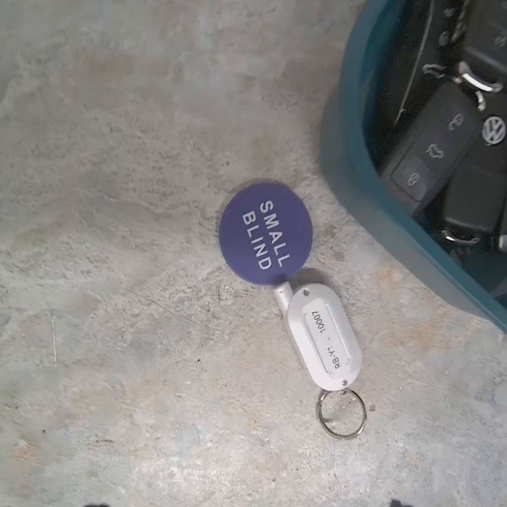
Planning a pinch grasp on the purple tag: how wide is it?
About 4.6 cm.
